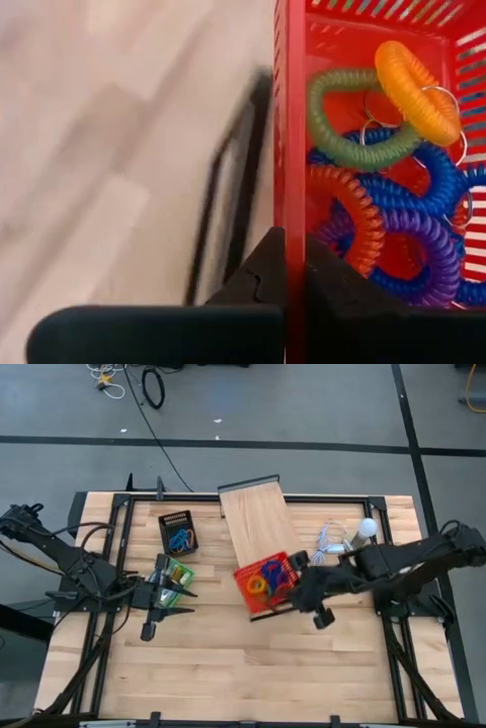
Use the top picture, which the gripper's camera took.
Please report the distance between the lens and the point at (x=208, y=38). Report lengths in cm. 36.7 cm
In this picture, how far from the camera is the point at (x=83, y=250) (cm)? 29.8 cm
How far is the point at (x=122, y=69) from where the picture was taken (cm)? 33.5 cm
